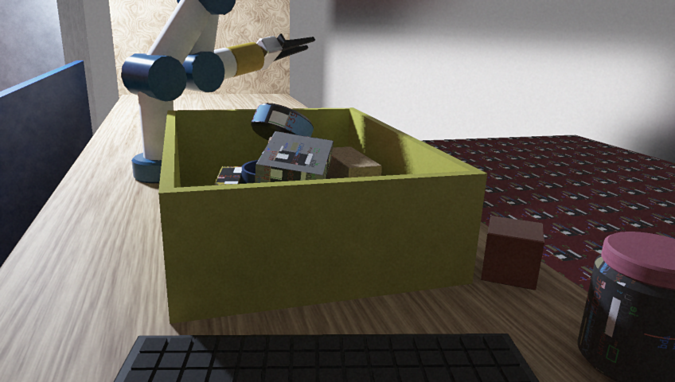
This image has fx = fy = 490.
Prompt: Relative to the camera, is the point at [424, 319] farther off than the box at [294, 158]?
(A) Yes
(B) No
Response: (B)

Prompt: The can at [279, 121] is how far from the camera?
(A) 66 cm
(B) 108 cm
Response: (A)

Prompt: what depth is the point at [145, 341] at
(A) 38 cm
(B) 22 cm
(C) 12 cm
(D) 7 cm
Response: (A)

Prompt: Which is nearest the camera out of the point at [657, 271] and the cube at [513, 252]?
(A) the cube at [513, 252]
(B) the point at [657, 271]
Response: (B)

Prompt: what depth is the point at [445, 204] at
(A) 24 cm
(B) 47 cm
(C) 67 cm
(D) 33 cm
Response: (B)

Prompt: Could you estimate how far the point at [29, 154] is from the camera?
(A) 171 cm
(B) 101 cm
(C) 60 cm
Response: (B)

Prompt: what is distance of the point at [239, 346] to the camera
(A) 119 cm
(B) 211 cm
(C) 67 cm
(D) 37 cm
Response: (D)

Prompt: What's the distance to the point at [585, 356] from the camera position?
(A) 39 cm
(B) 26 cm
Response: (A)

